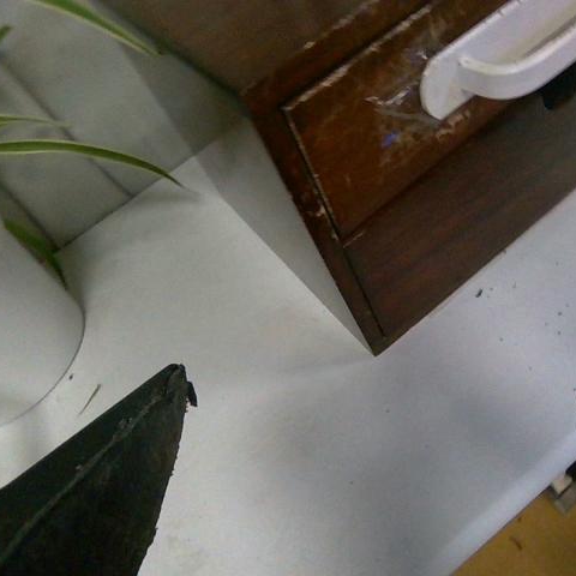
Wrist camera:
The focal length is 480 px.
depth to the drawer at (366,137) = 0.210 meters.
